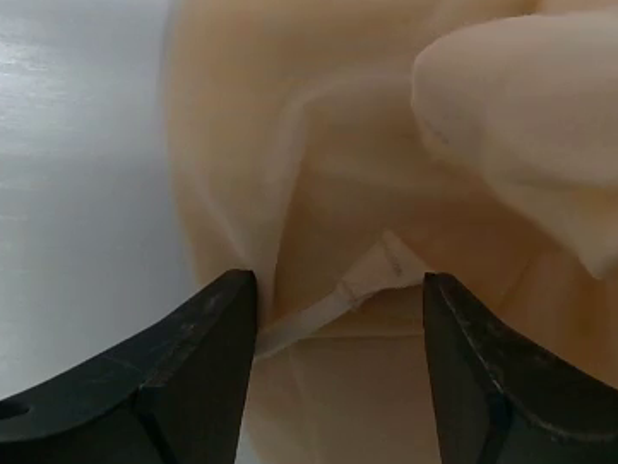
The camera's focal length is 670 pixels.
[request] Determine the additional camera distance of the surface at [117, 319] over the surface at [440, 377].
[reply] about 36 mm
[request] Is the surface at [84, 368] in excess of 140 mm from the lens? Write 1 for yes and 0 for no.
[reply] 0
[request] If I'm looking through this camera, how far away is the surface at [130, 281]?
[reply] about 152 mm
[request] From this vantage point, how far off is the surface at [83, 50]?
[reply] about 138 mm
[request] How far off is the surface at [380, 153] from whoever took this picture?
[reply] about 148 mm
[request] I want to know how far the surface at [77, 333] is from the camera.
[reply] about 153 mm
